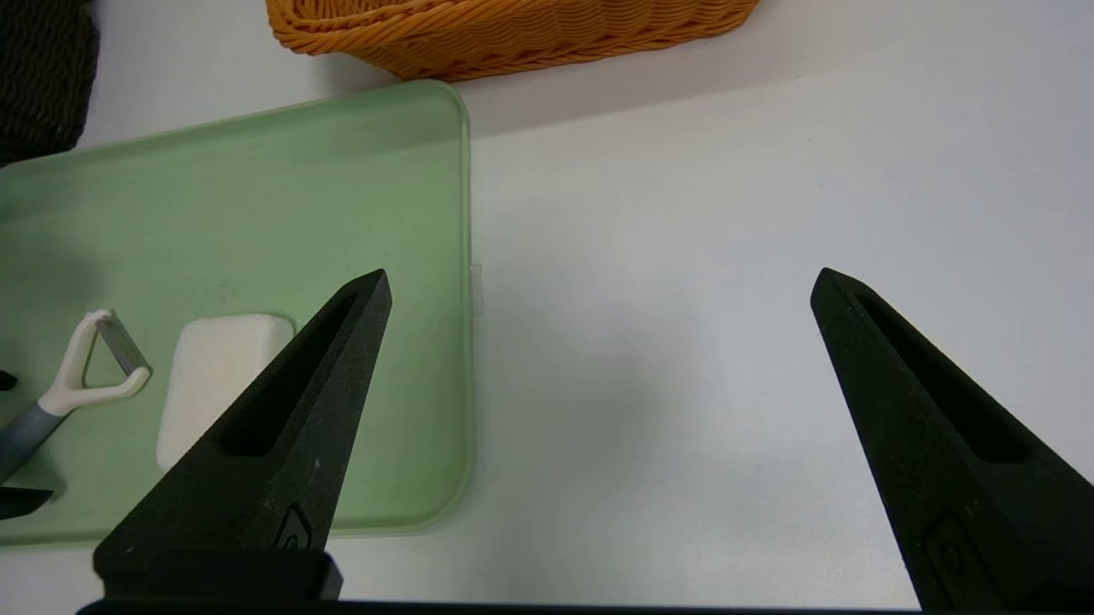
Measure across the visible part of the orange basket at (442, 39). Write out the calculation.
Physical span ≈ 22.9 cm
Opposite edges: (279, 40), (688, 40)
Span in pixels = 688 − 279 = 409 px
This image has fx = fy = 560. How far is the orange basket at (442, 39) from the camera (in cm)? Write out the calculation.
Depth = focal length × physical span / span in pixels = 560 × 22.9 / 409 = 31.4 cm
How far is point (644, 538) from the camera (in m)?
0.257
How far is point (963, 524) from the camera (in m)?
0.069
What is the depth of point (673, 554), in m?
0.252
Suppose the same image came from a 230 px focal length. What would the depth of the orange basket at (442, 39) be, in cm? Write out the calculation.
Depth = focal length × physical span / span in pixels = 230 × 22.9 / 409 = 12.9 cm
